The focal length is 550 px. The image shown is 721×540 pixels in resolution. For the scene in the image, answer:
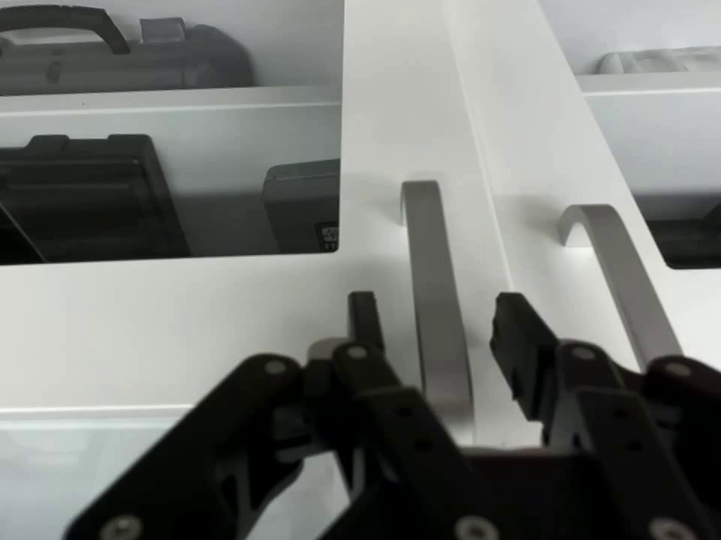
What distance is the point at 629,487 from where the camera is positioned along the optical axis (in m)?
0.08

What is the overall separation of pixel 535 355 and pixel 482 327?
5.9 cm

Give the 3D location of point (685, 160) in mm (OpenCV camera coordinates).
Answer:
(267, -90, 465)

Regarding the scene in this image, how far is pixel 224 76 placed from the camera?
53.5 cm

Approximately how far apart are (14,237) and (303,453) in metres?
0.41

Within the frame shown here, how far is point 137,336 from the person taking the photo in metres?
0.19

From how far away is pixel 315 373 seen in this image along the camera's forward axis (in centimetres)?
12.5

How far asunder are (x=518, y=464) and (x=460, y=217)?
0.15m

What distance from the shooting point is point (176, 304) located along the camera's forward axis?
20.2cm

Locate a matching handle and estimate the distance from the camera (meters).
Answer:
[632,288], 0.193 meters

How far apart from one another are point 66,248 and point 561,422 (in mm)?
431

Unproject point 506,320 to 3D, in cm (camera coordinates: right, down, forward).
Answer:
(4.2, 1.5, 16.3)

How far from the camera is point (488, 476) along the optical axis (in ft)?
0.30

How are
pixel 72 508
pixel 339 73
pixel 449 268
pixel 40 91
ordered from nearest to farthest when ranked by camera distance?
pixel 449 268 → pixel 72 508 → pixel 40 91 → pixel 339 73

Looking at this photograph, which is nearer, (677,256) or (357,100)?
(357,100)

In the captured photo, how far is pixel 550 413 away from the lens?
13.5 centimetres

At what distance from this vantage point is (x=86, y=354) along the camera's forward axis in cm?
19.0

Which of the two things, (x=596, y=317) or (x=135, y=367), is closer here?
(x=135, y=367)
